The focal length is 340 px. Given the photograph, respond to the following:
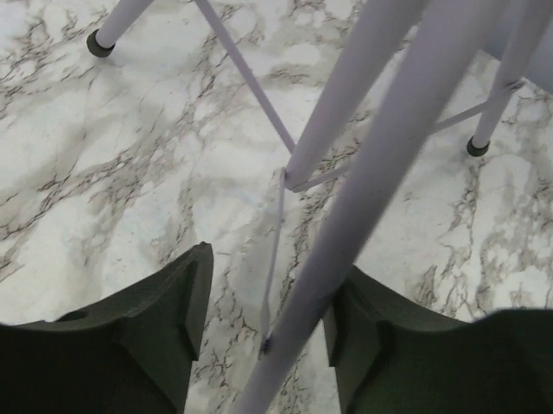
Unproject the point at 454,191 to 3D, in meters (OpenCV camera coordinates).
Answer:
(0.173, -0.020, 0.333)

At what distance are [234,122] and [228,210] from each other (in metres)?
0.086

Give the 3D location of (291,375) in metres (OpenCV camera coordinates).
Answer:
(0.009, 0.121, 0.247)

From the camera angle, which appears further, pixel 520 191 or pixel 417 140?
pixel 520 191

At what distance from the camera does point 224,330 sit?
0.811 ft

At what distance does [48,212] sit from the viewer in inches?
9.88

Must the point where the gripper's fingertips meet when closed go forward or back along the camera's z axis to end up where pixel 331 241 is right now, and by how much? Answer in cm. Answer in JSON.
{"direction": "back", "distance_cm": 4.7}

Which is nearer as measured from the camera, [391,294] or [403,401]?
[403,401]

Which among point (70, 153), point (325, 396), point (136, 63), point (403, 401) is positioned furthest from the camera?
point (136, 63)

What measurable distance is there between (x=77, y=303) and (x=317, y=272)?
204 mm

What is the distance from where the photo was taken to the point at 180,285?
10.5 centimetres

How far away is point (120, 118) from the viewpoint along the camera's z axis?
28.9 centimetres

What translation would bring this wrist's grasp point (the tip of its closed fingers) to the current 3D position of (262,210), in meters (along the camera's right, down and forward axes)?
(-0.008, -0.020, 0.137)

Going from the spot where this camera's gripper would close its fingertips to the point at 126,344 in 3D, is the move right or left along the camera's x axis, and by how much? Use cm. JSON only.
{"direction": "left", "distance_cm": 2.5}

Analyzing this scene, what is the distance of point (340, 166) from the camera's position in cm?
30.5

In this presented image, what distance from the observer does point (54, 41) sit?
302mm

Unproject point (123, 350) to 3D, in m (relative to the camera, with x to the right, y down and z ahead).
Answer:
(-0.032, 0.028, 0.068)

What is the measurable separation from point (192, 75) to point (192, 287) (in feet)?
0.850

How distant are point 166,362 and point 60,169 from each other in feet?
0.765

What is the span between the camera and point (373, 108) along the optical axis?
0.349 m

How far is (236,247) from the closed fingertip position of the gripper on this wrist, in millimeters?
125

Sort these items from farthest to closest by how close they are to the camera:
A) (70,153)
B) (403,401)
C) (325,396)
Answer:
(70,153) > (325,396) > (403,401)

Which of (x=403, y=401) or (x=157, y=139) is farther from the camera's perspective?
(x=157, y=139)

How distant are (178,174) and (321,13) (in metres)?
0.257

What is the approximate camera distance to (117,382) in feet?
0.217

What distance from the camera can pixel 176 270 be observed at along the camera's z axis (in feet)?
0.360
